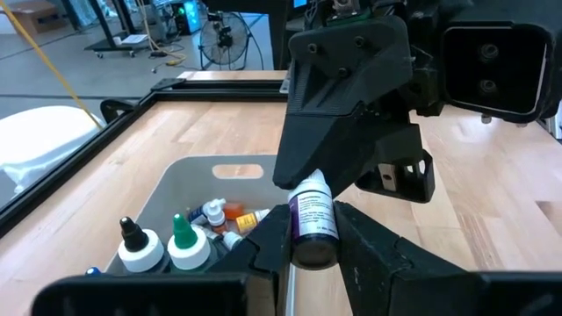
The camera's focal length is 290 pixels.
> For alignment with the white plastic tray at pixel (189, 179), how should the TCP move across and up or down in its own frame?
Left 11.7 centimetres, down 7.4 centimetres.
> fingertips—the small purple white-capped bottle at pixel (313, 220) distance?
~1.3 centimetres.
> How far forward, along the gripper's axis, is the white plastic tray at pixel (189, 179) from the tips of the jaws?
~19.7 centimetres.
